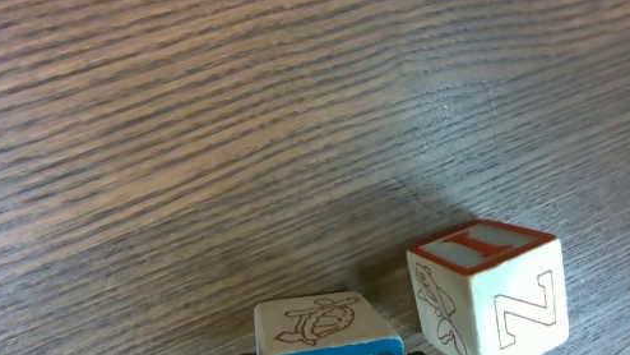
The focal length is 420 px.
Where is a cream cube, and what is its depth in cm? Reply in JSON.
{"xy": [485, 267], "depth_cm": 9.9}
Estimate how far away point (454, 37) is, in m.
0.117
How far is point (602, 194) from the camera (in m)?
0.148
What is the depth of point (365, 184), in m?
0.116
